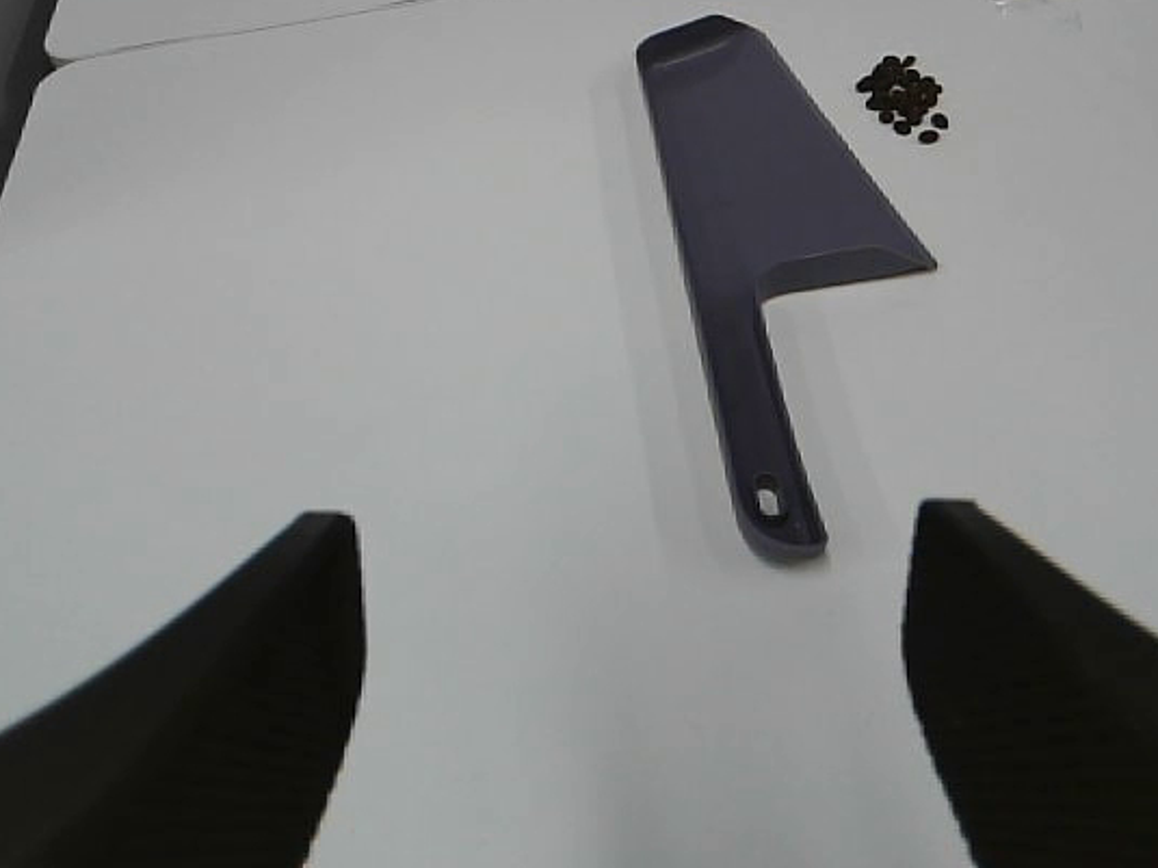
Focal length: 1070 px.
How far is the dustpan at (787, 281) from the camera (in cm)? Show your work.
True size ≈ 11.5 cm
Opposite edges: (691, 303), (928, 251)
Size in the image = √((928 - 691)² + (303 - 251)²) = 243 px
Distance = focal length · true size / size in the image = 1070 · 11.5 / 243 = 50.6 cm
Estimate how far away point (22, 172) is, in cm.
59.2
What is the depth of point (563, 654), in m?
0.39
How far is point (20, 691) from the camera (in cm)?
39.7
